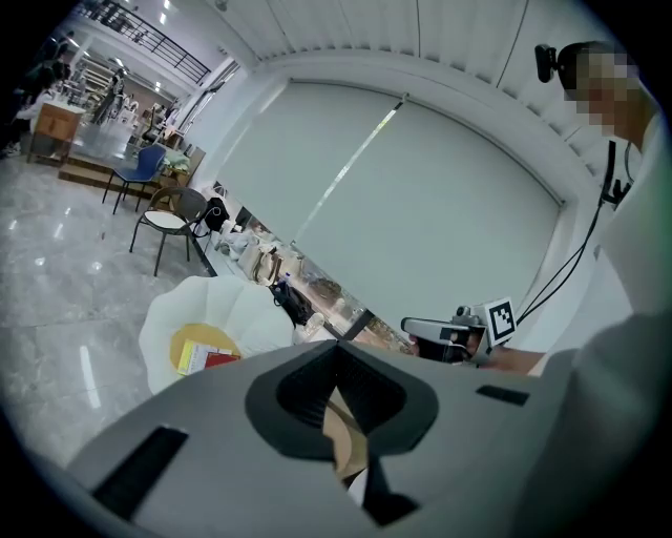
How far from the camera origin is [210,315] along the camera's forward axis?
0.81 meters

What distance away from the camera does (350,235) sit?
1.15m

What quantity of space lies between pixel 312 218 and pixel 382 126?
40.81 inches

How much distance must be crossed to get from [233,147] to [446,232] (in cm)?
273.5

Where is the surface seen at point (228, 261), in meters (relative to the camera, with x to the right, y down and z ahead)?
(-0.953, -0.049, 1.257)

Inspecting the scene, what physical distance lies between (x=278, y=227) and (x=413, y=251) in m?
1.12

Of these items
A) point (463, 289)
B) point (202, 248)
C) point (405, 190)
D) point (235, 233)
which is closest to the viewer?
point (463, 289)

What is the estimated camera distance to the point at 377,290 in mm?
1076

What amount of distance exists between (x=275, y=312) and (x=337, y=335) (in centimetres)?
61.9

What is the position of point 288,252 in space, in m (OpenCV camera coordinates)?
(-0.484, -0.143, 1.584)

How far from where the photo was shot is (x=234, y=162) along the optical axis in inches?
64.74

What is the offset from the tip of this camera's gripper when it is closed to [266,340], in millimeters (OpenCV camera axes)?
(-381, 348, 660)

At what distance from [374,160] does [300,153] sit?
719 millimetres

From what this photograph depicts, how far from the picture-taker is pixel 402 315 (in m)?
1.01

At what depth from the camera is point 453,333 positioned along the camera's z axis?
197mm

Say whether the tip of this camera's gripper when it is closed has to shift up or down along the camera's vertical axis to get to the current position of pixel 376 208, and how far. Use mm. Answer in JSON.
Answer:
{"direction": "up", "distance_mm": 477}

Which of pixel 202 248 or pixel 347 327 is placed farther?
pixel 202 248

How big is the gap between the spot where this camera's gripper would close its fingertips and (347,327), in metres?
1.25

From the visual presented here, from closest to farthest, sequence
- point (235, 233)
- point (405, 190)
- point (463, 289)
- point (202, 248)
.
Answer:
point (463, 289) < point (405, 190) < point (235, 233) < point (202, 248)

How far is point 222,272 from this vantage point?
1.32m

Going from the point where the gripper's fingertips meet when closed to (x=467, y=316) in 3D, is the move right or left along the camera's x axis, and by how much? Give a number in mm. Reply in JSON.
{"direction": "right", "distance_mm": 223}

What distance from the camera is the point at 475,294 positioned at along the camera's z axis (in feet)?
2.85

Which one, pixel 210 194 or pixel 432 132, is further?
pixel 210 194

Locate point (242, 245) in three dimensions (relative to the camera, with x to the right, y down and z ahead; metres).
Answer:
(-0.757, -0.173, 1.173)

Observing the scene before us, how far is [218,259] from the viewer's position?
4.414 feet

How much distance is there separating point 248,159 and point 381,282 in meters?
2.03

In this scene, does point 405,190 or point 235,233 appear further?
point 235,233
